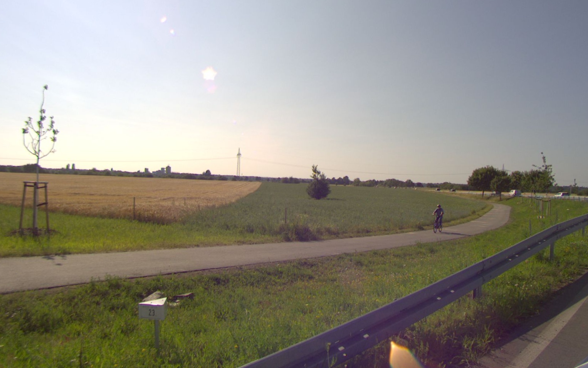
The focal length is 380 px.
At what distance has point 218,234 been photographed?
1526 centimetres

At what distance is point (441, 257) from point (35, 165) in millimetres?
14381

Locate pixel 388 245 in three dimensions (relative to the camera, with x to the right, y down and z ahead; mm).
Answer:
(3765, 2363, 15522)

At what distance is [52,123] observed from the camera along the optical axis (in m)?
13.1

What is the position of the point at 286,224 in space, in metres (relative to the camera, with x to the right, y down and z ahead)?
(-0.33, 1.72, 16.71)

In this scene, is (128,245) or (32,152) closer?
(128,245)

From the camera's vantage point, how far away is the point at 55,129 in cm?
1317

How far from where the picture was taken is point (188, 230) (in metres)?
16.3

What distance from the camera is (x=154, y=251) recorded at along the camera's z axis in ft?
34.7

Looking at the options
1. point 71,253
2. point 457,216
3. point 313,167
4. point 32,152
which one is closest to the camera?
point 71,253

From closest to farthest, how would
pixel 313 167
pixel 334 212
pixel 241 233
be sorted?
pixel 241 233 < pixel 334 212 < pixel 313 167

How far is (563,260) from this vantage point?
25.3 ft

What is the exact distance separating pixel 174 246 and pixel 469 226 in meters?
25.5

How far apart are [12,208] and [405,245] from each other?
2160 cm

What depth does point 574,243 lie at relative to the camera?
906 centimetres

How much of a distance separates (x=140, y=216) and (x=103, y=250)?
338 inches

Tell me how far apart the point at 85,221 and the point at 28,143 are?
180 inches

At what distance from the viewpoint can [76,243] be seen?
10789mm

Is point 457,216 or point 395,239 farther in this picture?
point 457,216

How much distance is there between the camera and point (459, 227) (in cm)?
2841

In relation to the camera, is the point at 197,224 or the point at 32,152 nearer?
the point at 32,152

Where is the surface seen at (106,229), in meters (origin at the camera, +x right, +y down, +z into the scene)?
(-7.39, 1.70, 14.72)

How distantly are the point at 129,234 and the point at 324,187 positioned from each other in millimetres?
62617
